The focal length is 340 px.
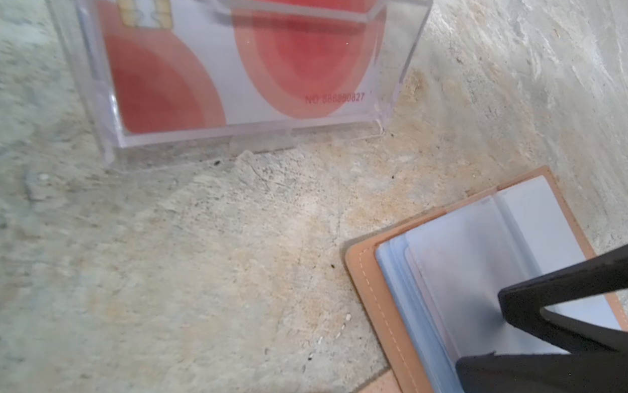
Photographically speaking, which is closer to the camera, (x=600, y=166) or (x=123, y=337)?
(x=123, y=337)

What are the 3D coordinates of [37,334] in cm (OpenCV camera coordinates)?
(-5.9, 2.8, 7.6)

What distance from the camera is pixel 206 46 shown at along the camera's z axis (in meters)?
0.100

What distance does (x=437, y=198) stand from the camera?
5.66 inches

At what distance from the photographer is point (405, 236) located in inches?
4.94

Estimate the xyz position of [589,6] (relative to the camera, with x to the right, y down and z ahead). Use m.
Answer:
(0.296, -0.189, 0.361)

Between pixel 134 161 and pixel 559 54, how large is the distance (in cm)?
31.7

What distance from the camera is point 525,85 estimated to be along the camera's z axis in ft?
0.737

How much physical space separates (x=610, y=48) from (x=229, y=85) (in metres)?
0.426

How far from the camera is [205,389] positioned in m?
0.082

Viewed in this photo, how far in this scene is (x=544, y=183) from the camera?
18.8cm

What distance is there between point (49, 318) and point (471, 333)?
0.412ft

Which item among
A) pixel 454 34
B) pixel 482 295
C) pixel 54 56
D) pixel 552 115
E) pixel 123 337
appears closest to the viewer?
pixel 123 337

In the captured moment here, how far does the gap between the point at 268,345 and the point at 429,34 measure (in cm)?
17.5

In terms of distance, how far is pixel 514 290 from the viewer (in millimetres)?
111

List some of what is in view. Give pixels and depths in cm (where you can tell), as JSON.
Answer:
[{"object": "red-circled card", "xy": [300, 21], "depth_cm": 11.1}, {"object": "clear box", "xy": [249, 139]}]

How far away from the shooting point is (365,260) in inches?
4.51

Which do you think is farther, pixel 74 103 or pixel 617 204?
pixel 617 204
